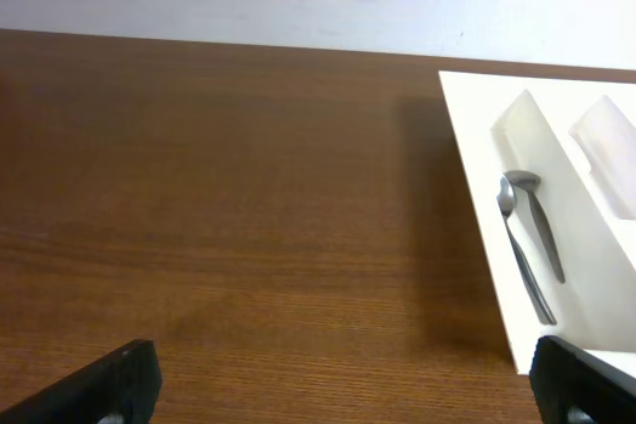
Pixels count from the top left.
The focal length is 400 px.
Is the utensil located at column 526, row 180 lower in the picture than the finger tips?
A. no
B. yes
A
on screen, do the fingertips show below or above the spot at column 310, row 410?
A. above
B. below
A
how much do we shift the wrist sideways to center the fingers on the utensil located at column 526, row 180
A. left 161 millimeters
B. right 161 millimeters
B
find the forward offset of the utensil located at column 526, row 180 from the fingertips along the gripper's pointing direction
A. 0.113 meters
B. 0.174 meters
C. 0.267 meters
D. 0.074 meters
C
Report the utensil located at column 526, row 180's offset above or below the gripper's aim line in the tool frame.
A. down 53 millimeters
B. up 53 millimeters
A
